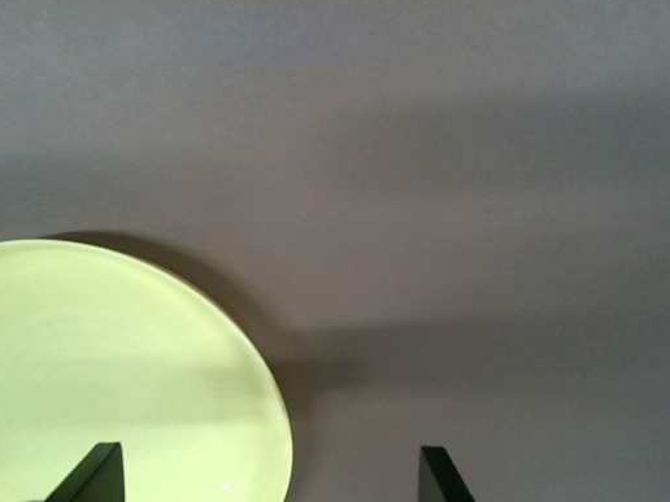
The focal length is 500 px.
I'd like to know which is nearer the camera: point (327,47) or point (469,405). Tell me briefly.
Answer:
Point (327,47), by the look of it.
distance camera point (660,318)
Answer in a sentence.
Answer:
It's about 20.9 centimetres away.
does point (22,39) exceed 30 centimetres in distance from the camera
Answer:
No
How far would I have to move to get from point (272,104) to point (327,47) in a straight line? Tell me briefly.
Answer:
~2.8 centimetres
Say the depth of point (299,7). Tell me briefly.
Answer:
17.4 centimetres or so.
